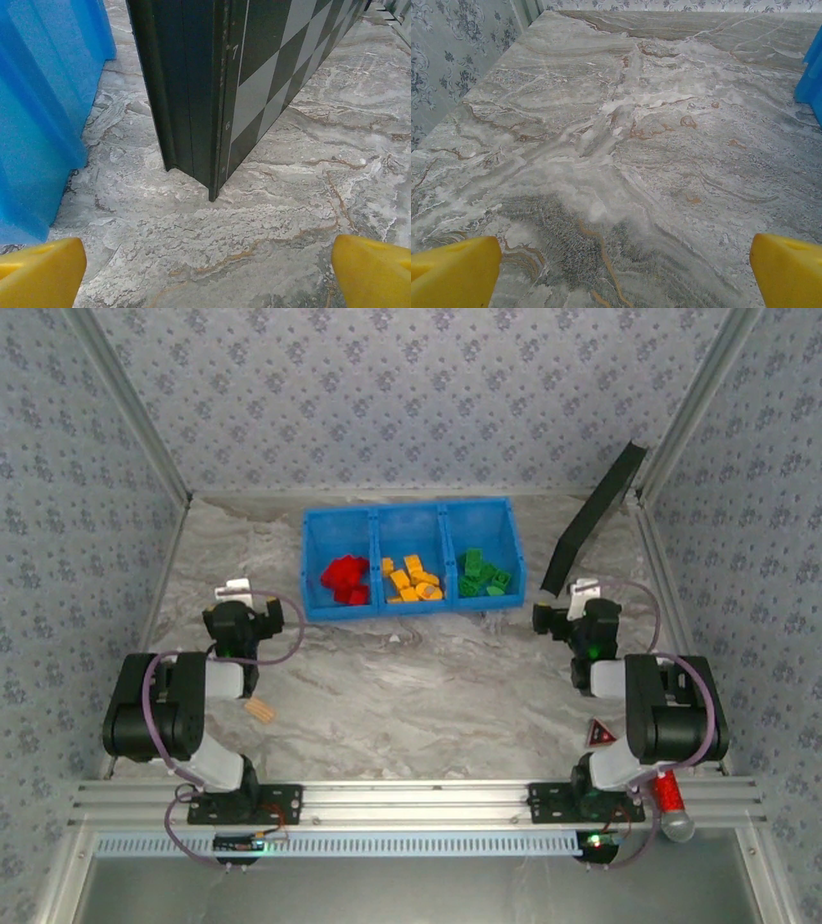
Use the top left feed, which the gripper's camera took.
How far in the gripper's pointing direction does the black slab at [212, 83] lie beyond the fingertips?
2.8 cm

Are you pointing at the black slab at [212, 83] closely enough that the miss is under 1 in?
no

